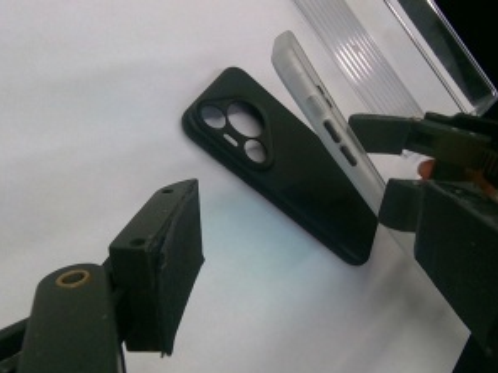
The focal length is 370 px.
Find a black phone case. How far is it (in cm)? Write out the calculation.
Location: (291, 170)
Opposite edges: (204, 93), (372, 241)
Apparent size = √((372 − 204)² + (241 − 93)²) = 224 px
Actual size ≈ 16.1 cm
Distance from the camera = focal length × actual size ÷ apparent size = 370 × 16.1 ÷ 224 = 26.6 cm
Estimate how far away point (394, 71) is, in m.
0.417
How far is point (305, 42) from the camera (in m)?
0.347
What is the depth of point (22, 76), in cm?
19.3
